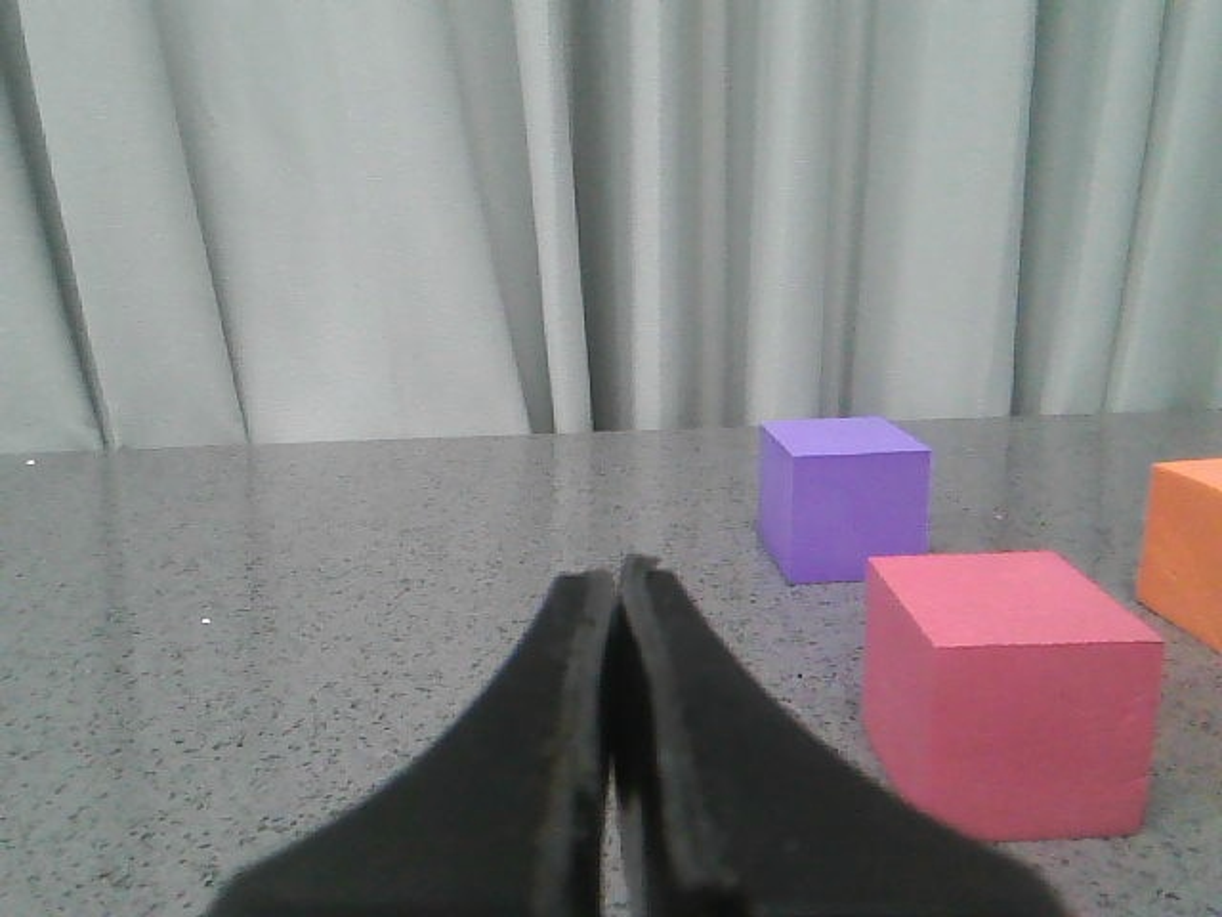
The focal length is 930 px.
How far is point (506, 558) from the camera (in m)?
0.45
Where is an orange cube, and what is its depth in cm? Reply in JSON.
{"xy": [1180, 553], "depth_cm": 36.6}
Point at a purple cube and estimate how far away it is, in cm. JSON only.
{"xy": [846, 478], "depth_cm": 40.4}
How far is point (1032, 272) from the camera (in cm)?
68.1
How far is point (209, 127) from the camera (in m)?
0.62
